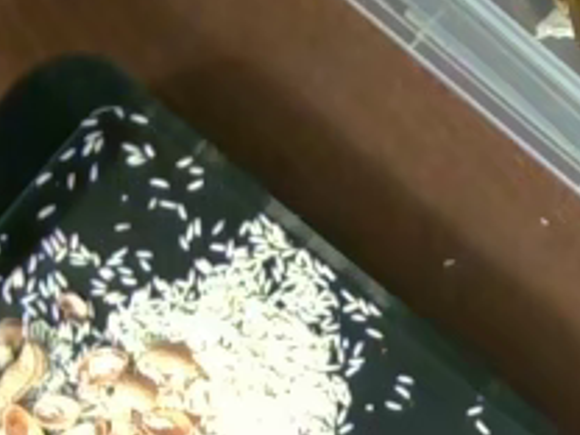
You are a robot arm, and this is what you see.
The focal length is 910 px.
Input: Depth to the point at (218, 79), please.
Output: Around 36.7 cm
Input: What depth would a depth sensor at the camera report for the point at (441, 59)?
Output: Around 35.3 cm
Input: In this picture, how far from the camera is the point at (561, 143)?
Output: Around 34.0 cm
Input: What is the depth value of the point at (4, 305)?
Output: Around 36.7 cm
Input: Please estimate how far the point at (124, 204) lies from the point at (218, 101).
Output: Around 5.3 cm
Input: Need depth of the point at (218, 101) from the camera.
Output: Around 36.6 cm
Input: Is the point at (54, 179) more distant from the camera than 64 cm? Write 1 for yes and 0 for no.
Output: 0
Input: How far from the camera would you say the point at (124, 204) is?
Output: Around 36.5 cm
